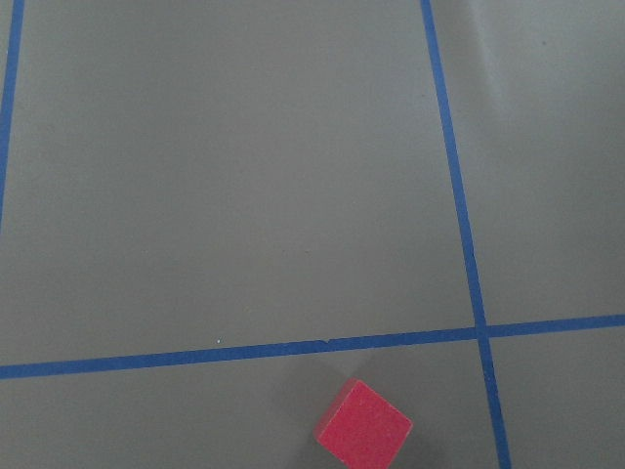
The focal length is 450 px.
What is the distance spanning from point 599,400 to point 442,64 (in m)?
0.337

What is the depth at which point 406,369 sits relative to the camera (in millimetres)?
377

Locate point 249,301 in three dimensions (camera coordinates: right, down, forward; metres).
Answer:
(-0.053, 0.055, 0.380)

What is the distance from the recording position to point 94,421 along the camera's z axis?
0.350m

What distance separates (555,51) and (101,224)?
1.553ft

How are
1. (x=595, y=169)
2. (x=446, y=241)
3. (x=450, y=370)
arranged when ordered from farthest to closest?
(x=595, y=169), (x=446, y=241), (x=450, y=370)

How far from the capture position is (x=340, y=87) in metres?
0.436

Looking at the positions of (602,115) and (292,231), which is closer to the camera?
(292,231)

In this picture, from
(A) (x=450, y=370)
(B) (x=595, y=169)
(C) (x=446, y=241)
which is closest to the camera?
(A) (x=450, y=370)

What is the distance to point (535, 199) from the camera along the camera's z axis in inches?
16.64

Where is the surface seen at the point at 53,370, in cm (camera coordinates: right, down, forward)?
(-20.4, 10.6, 35.6)

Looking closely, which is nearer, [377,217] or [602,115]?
[377,217]

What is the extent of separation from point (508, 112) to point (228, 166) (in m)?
0.276

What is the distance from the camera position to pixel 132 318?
1.216 ft

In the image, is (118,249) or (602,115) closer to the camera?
(118,249)

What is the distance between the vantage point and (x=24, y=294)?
0.368 metres

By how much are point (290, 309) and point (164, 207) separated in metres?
0.141

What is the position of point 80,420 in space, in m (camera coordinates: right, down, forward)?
(-0.179, 0.142, 0.349)

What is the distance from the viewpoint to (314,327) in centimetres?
37.9

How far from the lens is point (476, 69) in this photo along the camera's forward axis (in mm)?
453

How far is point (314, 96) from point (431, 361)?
0.262 m

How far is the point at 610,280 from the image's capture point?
0.409 m

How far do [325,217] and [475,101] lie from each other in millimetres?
192
